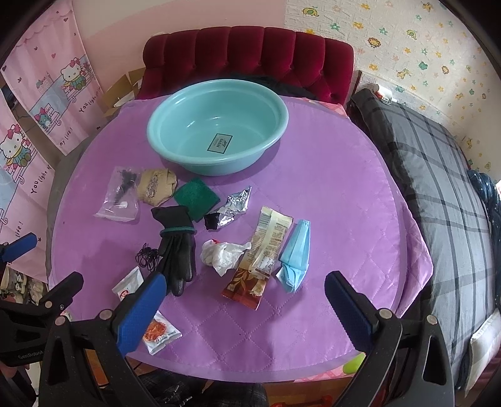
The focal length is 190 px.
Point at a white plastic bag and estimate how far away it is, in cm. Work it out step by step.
Position in the image: (223, 256)
Edges: (224, 274), (226, 242)
Apparent size = √((226 − 224)² + (274 − 242)²) = 32 px
Real size ≈ 4.7 cm
Distance from the camera = focal length × real size / apparent size = 190 × 4.7 / 32 = 27.9 cm
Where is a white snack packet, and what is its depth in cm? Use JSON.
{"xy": [160, 332], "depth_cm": 23.0}
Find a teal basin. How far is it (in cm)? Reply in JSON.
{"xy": [214, 127], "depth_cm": 42.2}
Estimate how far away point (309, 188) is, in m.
0.356
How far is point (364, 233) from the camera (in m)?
0.313
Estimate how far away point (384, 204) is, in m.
0.336
